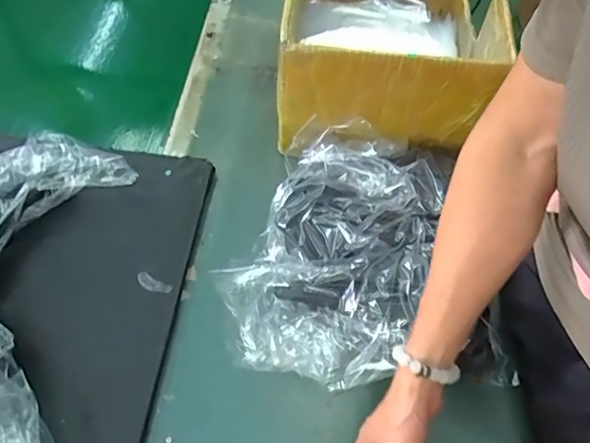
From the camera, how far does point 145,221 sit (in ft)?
2.194

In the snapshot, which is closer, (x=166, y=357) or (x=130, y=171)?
(x=166, y=357)

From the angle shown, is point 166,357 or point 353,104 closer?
point 166,357

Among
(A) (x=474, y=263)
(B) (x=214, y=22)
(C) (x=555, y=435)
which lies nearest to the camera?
(A) (x=474, y=263)

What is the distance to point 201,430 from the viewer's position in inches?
22.27

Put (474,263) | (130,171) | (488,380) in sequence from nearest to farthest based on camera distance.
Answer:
(474,263), (488,380), (130,171)

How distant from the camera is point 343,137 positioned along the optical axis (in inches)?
27.37

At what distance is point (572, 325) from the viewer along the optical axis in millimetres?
503

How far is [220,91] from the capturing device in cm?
83.0

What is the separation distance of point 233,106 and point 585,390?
0.628 metres

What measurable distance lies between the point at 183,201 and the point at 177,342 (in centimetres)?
20.9

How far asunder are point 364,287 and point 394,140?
22.8 cm

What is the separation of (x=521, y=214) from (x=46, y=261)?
1.818ft

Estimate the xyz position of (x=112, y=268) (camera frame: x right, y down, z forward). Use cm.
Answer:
(-24.1, 6.1, 63.7)

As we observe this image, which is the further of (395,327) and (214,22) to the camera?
(214,22)

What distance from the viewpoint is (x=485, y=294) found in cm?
43.9

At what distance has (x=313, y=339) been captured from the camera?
1.945 feet

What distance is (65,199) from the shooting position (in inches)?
26.51

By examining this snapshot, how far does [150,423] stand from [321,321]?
0.758ft

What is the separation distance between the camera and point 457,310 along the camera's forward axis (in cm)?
43.7

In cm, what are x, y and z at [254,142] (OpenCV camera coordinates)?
(-6.5, -12.9, 78.7)

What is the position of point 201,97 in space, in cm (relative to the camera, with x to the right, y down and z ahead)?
(-16.2, -21.4, 83.4)

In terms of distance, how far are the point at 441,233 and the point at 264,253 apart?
0.922 feet
